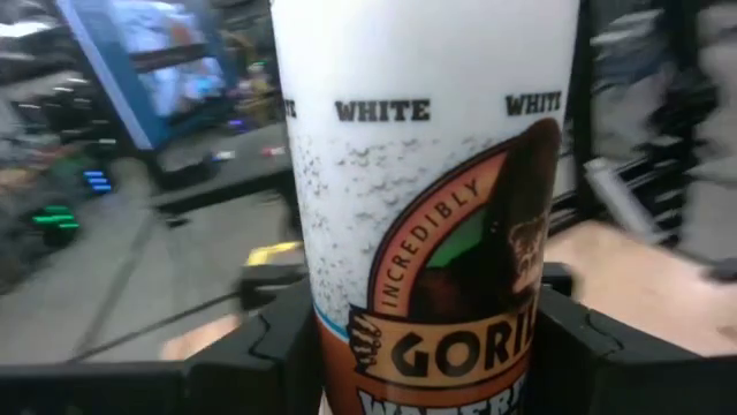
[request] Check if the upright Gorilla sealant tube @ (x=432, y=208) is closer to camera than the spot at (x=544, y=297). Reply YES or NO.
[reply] YES.
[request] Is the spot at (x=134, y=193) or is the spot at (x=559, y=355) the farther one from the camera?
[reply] spot at (x=134, y=193)
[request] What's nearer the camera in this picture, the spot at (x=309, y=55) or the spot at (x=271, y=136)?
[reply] spot at (x=309, y=55)
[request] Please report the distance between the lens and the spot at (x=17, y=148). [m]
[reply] 3.917
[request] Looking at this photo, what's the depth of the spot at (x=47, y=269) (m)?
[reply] 3.498
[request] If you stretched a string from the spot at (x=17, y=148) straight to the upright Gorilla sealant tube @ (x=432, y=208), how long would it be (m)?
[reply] 5.430
